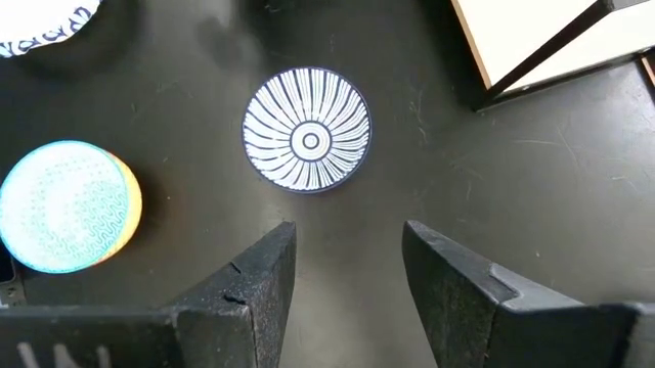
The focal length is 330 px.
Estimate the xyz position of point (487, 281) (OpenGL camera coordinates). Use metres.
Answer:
(0.032, -0.019, -0.065)

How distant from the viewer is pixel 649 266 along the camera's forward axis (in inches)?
13.42

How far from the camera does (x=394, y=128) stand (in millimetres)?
362

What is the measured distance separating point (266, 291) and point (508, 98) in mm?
381

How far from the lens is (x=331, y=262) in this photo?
13.58 inches

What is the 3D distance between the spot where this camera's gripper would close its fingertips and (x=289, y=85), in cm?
24.5

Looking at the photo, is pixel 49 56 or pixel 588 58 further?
pixel 49 56

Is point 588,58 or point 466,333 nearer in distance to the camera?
point 466,333

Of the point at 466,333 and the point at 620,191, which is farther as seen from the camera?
the point at 620,191

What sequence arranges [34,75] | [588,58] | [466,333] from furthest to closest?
[34,75] > [588,58] > [466,333]

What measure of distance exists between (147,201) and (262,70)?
0.191 meters

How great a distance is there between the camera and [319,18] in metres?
0.379

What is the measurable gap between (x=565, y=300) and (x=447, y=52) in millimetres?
368

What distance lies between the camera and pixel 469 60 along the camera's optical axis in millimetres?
371

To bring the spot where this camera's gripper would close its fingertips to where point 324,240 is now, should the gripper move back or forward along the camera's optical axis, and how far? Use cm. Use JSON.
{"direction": "forward", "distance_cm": 23.9}

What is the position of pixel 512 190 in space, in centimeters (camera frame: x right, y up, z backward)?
(20.1, -0.7, -35.2)

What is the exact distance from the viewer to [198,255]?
13.67 inches

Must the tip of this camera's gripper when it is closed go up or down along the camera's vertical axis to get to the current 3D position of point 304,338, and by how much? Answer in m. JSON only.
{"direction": "down", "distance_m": 0.139}

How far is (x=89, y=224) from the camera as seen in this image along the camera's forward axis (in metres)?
0.335

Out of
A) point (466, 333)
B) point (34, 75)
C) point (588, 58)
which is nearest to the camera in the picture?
point (466, 333)

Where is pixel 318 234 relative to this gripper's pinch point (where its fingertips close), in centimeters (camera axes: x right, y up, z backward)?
(-1.6, -3.5, -23.9)

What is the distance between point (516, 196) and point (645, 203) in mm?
137

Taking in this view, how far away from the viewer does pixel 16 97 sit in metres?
0.372

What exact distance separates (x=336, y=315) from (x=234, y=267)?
0.290 metres

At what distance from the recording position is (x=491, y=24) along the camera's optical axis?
0.334 m

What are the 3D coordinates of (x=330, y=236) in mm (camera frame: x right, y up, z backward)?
(6, -55, -348)

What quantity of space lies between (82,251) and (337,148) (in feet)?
0.886
